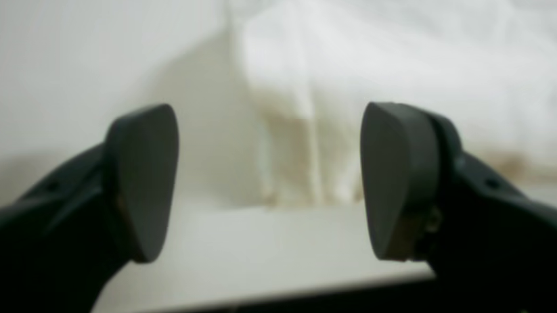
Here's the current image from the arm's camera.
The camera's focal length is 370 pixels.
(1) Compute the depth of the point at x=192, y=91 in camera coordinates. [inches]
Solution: Estimated at 8.3in.
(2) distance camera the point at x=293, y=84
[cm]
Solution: 19.6cm or so.
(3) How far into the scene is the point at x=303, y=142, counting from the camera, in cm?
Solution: It's about 20.1cm away.
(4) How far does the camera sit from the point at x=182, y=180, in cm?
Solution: Maybe 22.5cm.
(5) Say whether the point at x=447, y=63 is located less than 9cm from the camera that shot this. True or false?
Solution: false
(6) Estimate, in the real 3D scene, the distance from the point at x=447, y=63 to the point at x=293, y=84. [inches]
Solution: 3.0in or so.
